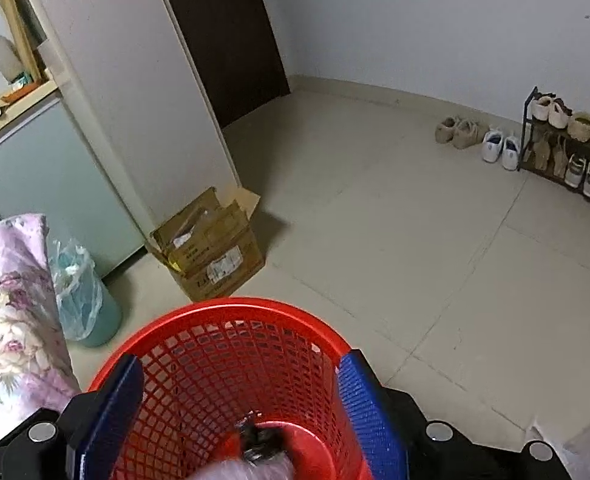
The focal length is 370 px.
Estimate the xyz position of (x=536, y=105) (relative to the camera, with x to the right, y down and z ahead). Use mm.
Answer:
(911, -505, 1113)

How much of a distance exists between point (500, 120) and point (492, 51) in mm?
325

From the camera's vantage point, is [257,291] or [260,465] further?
[257,291]

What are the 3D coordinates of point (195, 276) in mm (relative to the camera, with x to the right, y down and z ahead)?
(-284, 102, 1037)

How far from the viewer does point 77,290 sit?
37.92 inches

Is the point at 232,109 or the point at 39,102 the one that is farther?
the point at 232,109

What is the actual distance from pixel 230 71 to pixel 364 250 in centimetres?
142.3

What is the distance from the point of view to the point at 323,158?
1632 millimetres

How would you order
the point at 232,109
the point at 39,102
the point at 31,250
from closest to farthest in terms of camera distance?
the point at 31,250 → the point at 39,102 → the point at 232,109

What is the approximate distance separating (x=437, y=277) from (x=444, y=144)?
752 millimetres

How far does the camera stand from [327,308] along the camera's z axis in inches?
41.61

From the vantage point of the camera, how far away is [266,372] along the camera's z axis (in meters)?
0.303

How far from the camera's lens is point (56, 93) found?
0.911 meters

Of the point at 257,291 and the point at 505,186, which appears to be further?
the point at 505,186

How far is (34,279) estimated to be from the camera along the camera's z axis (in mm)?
386

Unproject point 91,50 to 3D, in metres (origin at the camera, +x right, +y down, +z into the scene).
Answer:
(-0.473, -0.478, 0.730)

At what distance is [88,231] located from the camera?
3.857 feet

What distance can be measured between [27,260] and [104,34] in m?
0.640

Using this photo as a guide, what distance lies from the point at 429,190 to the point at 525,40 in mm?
798

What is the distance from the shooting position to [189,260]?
1.008 meters

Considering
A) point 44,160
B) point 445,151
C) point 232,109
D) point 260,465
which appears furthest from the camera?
point 232,109

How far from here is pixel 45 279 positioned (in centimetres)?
41.4

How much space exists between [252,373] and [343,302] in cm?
77.9
